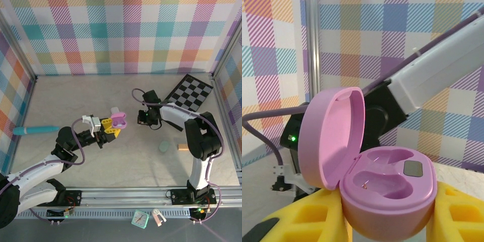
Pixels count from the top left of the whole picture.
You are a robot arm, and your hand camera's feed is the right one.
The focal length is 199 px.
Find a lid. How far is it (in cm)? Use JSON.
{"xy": [332, 136], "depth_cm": 9.1}
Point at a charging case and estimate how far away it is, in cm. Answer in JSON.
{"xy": [394, 202], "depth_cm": 6.5}
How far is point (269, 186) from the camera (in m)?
0.508
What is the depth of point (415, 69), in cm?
24.9
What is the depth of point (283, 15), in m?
0.671
